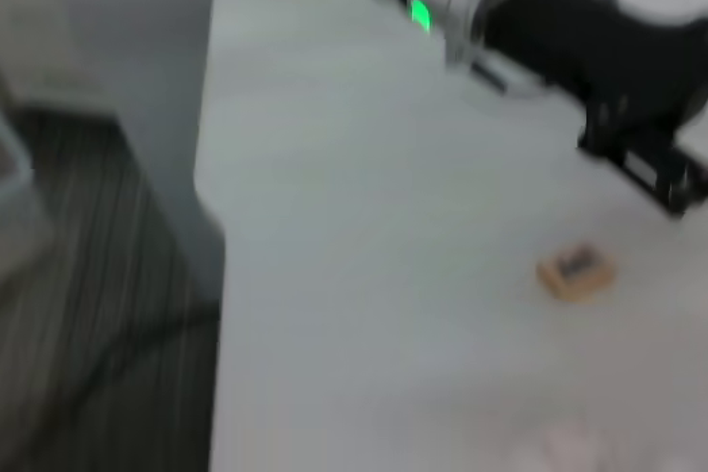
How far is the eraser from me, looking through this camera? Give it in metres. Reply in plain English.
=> From the lens, the eraser is about 0.411 metres away.
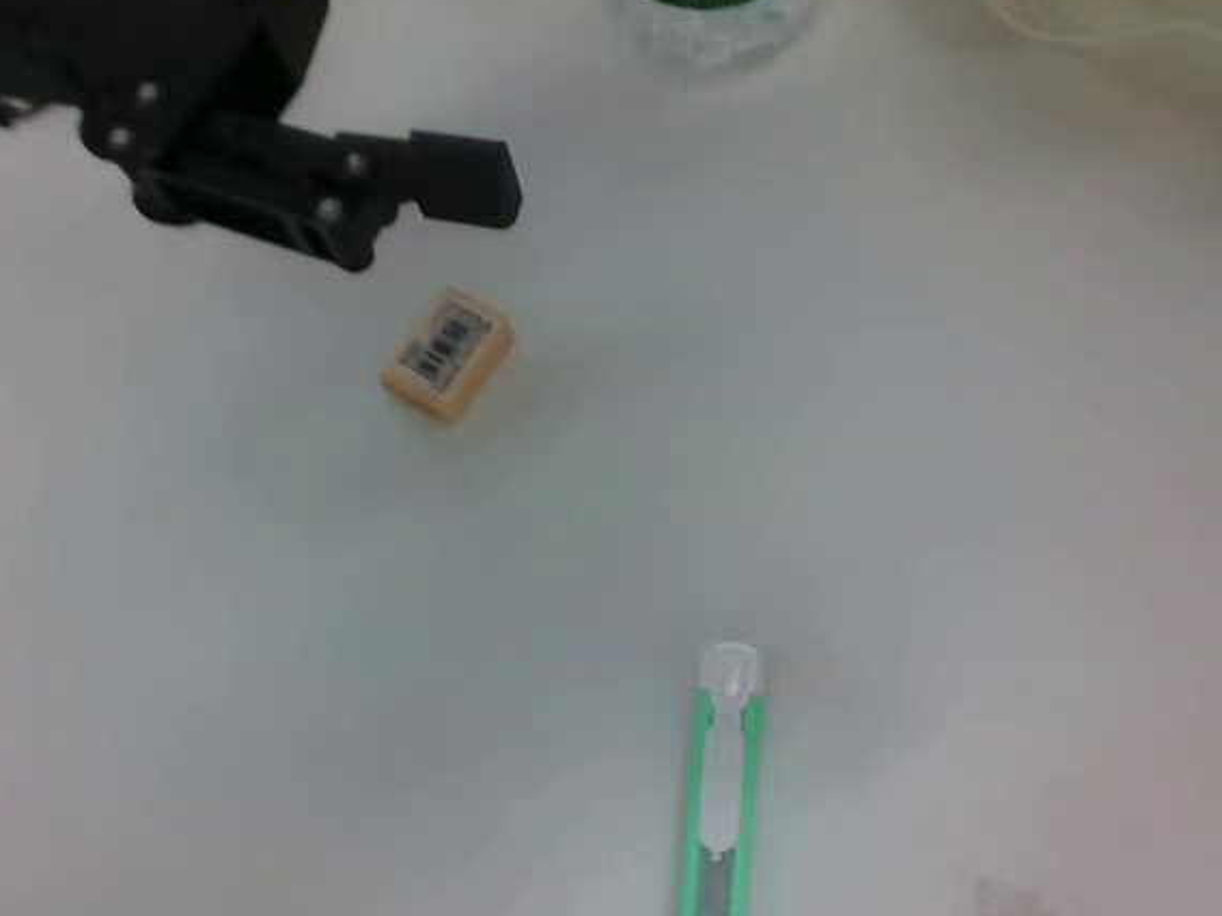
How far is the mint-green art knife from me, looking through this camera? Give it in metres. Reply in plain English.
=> From the lens, the mint-green art knife is about 0.288 metres away.
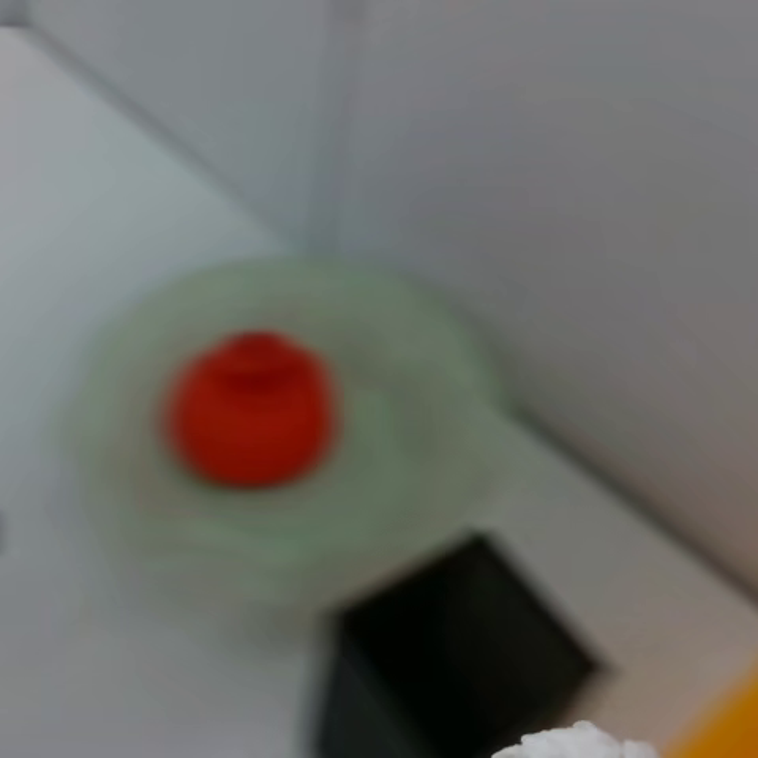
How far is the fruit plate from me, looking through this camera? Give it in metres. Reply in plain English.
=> From the lens, the fruit plate is about 0.527 metres away.
